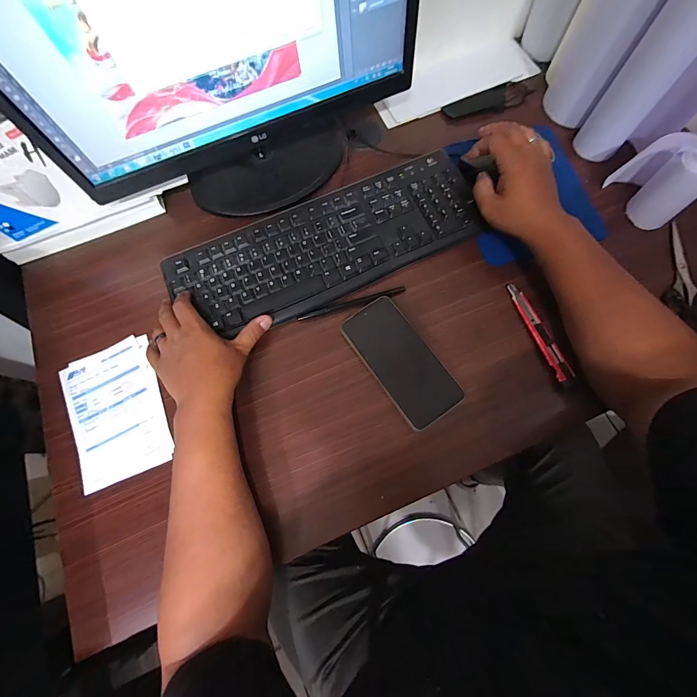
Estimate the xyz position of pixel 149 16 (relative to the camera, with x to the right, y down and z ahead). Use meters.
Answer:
(-0.182, -0.304, 0.299)

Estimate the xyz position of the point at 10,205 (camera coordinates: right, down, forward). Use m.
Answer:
(-0.410, -0.174, 0.396)

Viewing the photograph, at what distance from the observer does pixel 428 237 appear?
445 mm

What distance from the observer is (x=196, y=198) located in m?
0.493

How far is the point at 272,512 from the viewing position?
36.9 cm

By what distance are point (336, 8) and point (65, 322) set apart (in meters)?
0.513

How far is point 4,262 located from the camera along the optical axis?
0.469m

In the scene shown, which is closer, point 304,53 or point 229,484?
point 229,484

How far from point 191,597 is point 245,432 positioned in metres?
0.162

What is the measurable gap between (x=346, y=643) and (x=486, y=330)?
48.7 cm

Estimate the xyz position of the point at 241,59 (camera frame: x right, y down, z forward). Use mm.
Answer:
(-114, -308, 348)

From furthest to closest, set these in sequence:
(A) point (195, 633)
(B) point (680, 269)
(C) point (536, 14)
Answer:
(C) point (536, 14) > (B) point (680, 269) > (A) point (195, 633)

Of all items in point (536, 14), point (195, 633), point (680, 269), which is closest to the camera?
point (195, 633)

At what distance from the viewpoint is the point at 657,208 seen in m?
0.437

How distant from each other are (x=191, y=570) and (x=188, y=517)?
4.5 centimetres

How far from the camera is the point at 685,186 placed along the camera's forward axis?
0.399 meters

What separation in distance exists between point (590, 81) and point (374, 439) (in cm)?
58.0

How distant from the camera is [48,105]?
31.8 centimetres

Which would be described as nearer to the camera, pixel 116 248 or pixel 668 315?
pixel 668 315

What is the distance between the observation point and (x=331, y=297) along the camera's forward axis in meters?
0.432

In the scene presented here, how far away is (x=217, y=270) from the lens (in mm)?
444

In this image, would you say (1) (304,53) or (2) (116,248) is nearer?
(1) (304,53)

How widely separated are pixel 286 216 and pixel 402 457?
358 mm
